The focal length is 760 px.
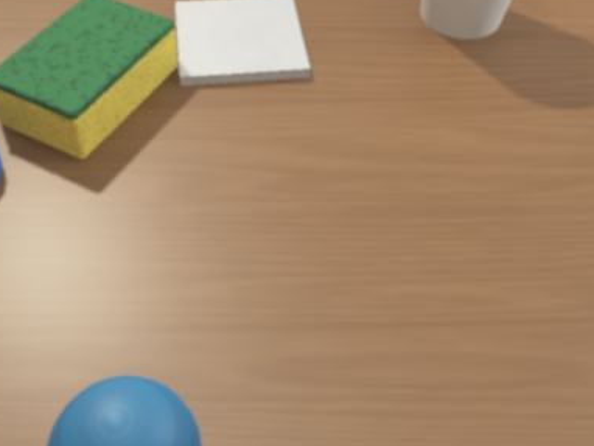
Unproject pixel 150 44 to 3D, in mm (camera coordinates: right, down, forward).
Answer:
(-84, -103, 431)

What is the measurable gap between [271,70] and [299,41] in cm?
3.5

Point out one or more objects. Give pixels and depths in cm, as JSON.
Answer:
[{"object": "tile", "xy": [240, 41], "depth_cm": 48.1}, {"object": "sponge", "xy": [83, 73], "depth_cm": 41.0}]

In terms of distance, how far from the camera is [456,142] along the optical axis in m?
0.440

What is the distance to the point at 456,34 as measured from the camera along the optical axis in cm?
50.1

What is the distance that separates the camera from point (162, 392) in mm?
279

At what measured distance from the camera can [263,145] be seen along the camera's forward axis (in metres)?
0.431

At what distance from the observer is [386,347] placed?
0.351 meters

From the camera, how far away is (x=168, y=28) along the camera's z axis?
442mm

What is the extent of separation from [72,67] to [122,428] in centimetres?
22.8

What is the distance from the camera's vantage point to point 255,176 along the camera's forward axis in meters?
0.415

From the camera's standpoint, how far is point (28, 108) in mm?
405

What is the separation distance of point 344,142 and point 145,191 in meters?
0.116

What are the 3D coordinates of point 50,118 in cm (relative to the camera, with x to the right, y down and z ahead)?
(-13.3, -5.6, 40.2)
